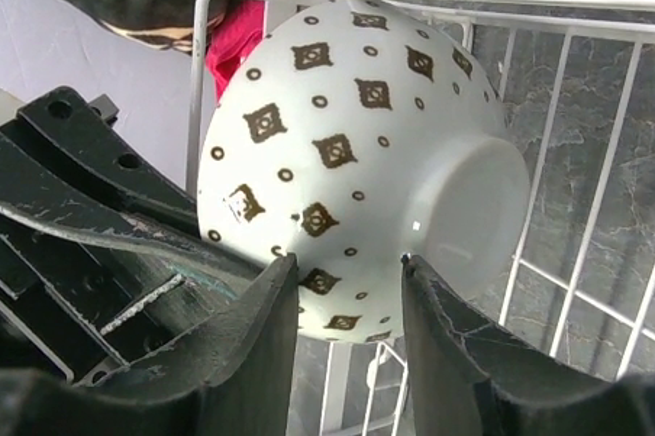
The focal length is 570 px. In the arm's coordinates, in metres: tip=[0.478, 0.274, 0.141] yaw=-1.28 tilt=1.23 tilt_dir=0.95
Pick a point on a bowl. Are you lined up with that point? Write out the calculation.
Bowl: pixel (358, 152)
Spot straight below the gripper: (359, 271)
Gap right in the picture ≈ 0.005 m
Gap up in the picture ≈ 0.032 m
Picture right, in the arm's axes = (cos(yaw), sin(yaw)) = (cos(-1.28), sin(-1.28)) = (0.287, -0.958)
Picture up, in the arm's axes = (-sin(yaw), cos(yaw)) = (0.958, 0.287)
Move = gap right × picture right + gap up × picture up = 0.005 × (0.287, -0.958) + 0.032 × (0.958, 0.287) = (0.032, 0.004) m
Goal = tip + move = (0.478, 0.274) + (0.032, 0.004) = (0.510, 0.278) m
Length of the move = √(0.032² + 0.004²) = 0.032 m
Lined up (within 0.02 m)? 0.032 ≥ 0.02, so no
